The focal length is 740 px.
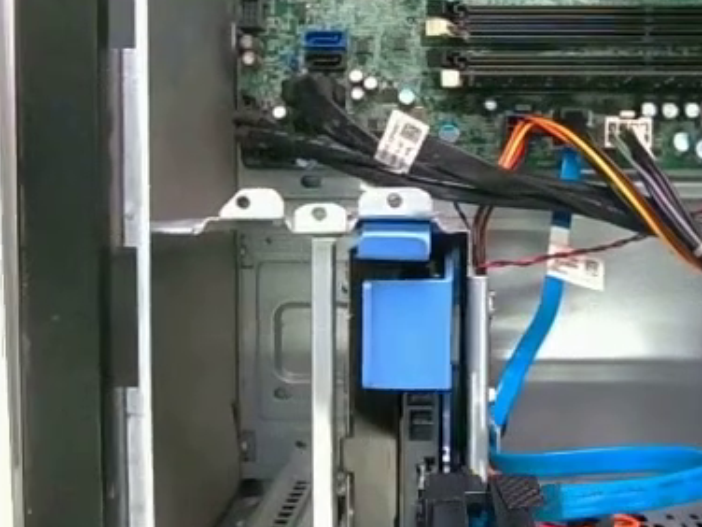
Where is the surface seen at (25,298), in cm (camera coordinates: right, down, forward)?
(-7.1, 0.7, 17.0)

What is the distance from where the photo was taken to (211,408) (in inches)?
11.69

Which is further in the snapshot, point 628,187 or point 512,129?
point 512,129

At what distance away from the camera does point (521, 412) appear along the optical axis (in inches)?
13.12

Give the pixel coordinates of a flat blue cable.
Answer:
[605, 490]

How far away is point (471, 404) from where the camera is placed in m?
0.187

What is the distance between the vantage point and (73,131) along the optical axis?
16.6cm

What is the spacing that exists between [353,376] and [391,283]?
25 mm

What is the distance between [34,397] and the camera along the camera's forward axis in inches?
6.77

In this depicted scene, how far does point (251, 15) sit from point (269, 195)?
6.28 inches

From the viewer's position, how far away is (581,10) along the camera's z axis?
294 millimetres

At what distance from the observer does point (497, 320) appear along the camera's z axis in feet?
1.085

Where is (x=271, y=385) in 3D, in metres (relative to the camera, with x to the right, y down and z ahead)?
(-0.035, 0.054, 0.341)

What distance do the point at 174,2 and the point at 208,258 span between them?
0.336 ft

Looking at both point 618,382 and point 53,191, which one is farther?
point 618,382

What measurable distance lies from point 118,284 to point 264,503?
0.161m

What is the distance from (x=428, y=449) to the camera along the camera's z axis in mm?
183

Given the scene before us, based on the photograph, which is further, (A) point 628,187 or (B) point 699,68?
(B) point 699,68
